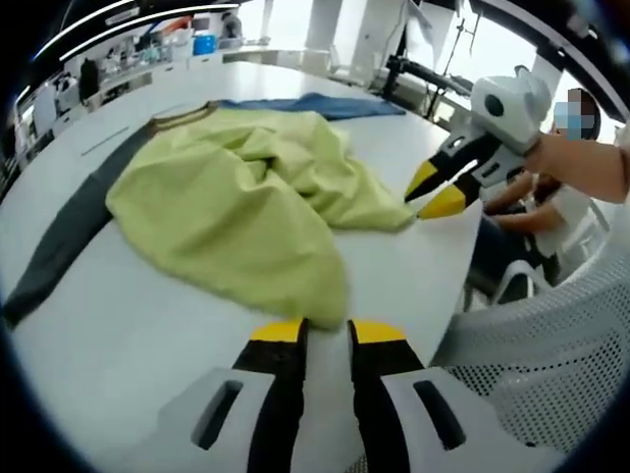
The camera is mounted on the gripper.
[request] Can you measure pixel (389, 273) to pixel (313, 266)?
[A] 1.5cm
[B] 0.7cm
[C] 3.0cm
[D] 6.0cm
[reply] D
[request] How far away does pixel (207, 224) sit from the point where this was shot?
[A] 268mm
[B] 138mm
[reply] B
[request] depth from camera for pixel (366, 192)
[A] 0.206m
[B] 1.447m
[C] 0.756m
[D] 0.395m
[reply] A
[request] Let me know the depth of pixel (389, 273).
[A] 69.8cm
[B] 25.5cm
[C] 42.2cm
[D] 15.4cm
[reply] D
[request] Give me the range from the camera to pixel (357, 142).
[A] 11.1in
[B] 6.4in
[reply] A
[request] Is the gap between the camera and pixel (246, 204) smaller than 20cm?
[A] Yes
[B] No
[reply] A
